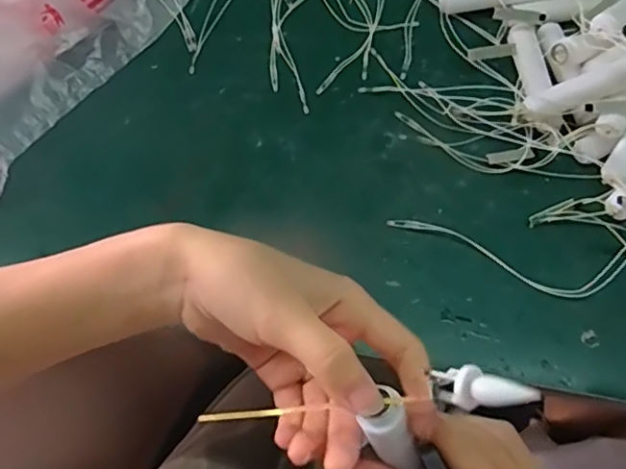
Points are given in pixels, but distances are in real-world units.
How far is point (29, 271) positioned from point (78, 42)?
21.1 cm

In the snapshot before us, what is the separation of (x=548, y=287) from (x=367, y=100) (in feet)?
0.586

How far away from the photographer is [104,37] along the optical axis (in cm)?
43.5

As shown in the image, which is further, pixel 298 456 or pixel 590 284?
pixel 590 284

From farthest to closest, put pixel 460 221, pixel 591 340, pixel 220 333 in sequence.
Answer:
pixel 460 221, pixel 591 340, pixel 220 333

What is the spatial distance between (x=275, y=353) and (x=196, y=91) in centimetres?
23.3

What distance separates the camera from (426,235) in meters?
0.364

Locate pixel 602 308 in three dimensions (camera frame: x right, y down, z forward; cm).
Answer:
(17.0, 4.3, 33.9)

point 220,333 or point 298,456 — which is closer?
point 298,456

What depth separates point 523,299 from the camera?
1.128 ft

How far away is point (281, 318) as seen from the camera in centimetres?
23.7

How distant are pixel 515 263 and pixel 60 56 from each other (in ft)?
1.146

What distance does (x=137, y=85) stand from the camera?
17.15 inches

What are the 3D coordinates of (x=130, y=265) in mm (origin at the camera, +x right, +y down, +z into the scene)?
(-88, 15, 277)

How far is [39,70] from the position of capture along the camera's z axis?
411mm

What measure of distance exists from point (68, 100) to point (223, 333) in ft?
0.774

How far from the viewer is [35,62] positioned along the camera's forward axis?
0.410 m

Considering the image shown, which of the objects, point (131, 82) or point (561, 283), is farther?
point (131, 82)

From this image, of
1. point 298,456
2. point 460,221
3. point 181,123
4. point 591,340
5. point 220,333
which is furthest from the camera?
point 181,123

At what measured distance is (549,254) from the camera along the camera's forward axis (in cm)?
35.3

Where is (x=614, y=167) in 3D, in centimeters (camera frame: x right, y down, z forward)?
(18.7, -4.2, 35.5)

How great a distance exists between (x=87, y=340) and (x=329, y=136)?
8.13 inches

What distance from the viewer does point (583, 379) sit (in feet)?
1.063
